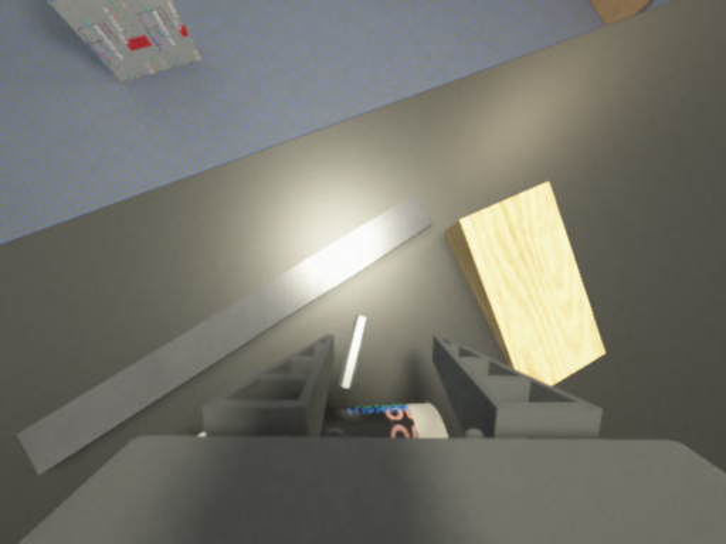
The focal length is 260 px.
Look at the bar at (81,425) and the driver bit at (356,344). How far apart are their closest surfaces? 0.023 m.
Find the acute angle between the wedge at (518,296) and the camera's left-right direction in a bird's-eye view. 65 deg.
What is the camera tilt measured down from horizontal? 79 deg.
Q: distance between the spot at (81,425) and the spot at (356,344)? 0.156 m.
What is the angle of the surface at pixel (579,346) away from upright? 79 deg.
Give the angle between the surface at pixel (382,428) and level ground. 55 deg.
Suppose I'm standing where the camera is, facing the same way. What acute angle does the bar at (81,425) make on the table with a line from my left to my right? 34 deg.
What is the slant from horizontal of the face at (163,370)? 0 deg.
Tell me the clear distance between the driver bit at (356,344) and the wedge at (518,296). 0.078 m.
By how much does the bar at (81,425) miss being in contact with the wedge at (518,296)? 0.010 m.
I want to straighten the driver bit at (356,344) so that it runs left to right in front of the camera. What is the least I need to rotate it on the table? 76 deg.
